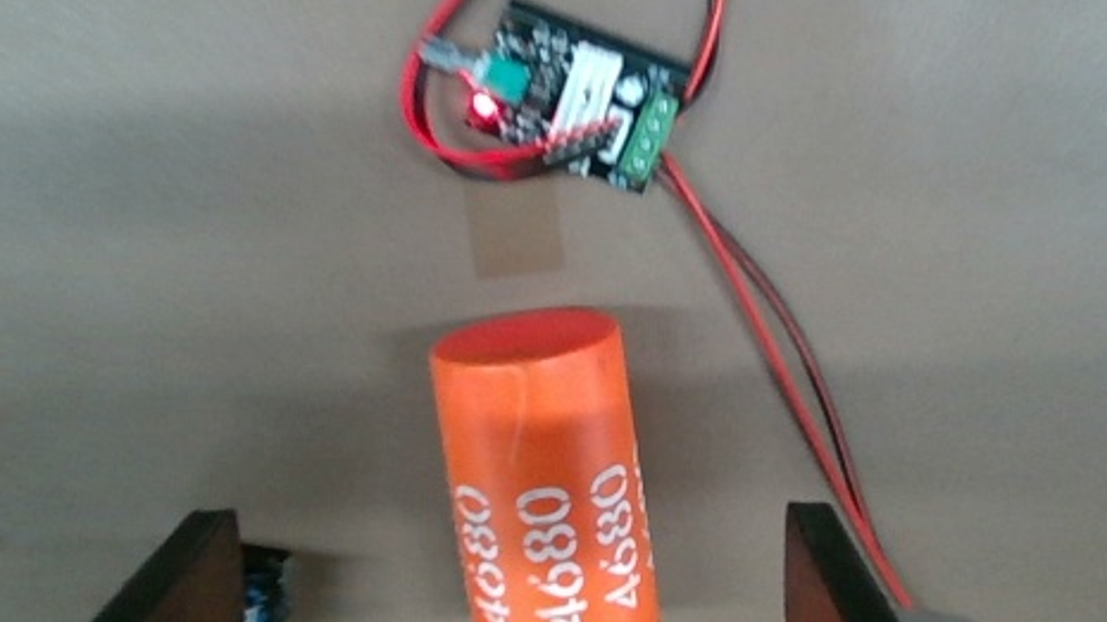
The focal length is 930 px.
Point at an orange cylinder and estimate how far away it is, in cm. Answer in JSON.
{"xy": [534, 406], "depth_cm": 20.2}
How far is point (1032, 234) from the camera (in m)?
0.240
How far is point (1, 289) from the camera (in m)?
0.244
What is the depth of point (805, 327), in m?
0.243
